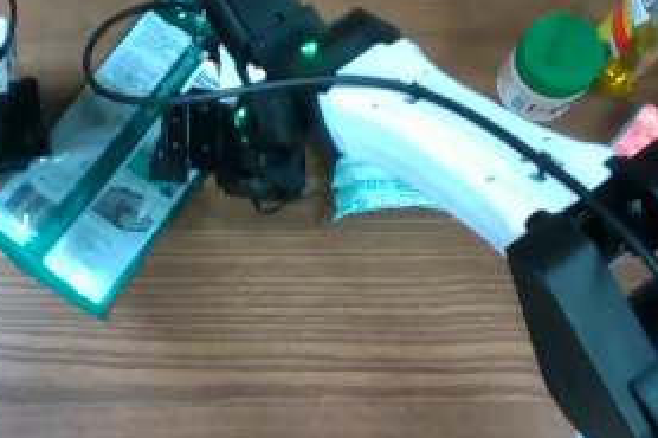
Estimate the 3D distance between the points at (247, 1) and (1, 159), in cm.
24.5
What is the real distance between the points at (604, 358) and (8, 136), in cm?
48.6
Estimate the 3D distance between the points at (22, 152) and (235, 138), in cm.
16.9
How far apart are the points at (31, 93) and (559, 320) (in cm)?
48.2
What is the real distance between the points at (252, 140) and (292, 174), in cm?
6.8
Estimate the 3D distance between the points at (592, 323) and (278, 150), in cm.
32.7
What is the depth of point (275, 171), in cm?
80.9
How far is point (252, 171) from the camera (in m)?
0.79
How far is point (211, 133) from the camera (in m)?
0.79
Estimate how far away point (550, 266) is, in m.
0.46
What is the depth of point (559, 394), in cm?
51.5
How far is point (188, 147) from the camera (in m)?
0.78
